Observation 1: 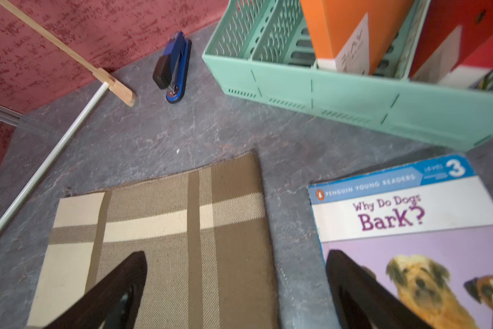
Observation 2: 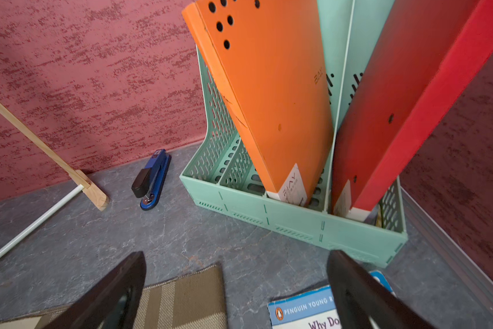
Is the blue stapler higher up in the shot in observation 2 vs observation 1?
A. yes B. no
B. no
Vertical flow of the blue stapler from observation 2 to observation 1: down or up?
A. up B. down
A. up
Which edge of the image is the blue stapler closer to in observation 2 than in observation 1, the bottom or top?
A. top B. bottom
B. bottom
